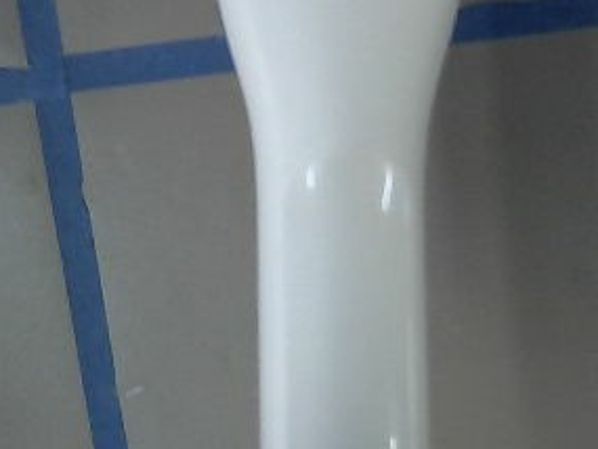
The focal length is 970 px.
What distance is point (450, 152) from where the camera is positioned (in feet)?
0.86

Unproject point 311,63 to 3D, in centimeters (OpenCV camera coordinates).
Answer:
(0.2, -2.1, 12.8)

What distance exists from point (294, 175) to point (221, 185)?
13.7cm

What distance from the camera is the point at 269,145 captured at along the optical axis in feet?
0.43

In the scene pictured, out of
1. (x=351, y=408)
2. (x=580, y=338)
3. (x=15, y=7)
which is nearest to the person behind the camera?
(x=351, y=408)

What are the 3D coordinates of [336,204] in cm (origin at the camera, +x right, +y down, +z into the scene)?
(0.5, -0.3, 12.7)

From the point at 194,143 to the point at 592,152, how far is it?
107 millimetres

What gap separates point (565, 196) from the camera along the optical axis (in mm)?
265

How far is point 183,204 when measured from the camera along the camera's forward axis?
0.870 feet

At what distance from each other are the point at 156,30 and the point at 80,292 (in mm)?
75

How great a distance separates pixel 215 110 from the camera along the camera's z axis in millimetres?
259

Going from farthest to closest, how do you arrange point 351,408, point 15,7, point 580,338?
point 580,338, point 15,7, point 351,408

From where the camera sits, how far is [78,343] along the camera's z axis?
0.27 meters

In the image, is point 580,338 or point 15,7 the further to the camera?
point 580,338

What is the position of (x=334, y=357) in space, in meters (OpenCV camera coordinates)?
(0.005, 0.017, 0.126)

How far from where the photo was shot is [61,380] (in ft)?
0.91

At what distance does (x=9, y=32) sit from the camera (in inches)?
10.03

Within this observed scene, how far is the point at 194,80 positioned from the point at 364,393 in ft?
0.49

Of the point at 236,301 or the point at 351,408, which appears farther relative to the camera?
the point at 236,301

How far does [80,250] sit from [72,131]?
3.3 centimetres

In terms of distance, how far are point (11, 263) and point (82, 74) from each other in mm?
57

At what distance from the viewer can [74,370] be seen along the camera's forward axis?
275 mm
